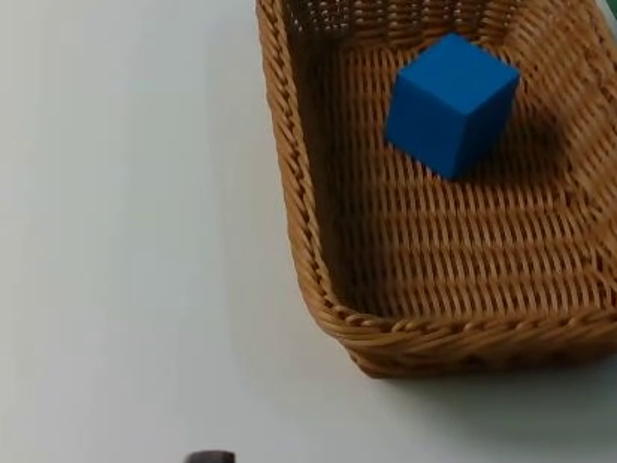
Ranking the surface at [209, 39] and the blue cube located at [450, 105] by depth, the farther comes out as the surface at [209, 39].
Ranking the surface at [454, 160] and the surface at [178, 424] by depth, the farther comes out as the surface at [454, 160].
Ranking the surface at [218, 348] and the basket located at [477, 162] by depth, the farther comes out as the basket located at [477, 162].
Ranking the surface at [616, 257] and the surface at [432, 338] by depth, the farther comes out as the surface at [616, 257].
In camera coordinates, the surface at [344, 269] has a depth of forty-nine centimetres.
The actual distance between the basket located at [477, 162] and the blue cube located at [450, 105] is close to six centimetres.
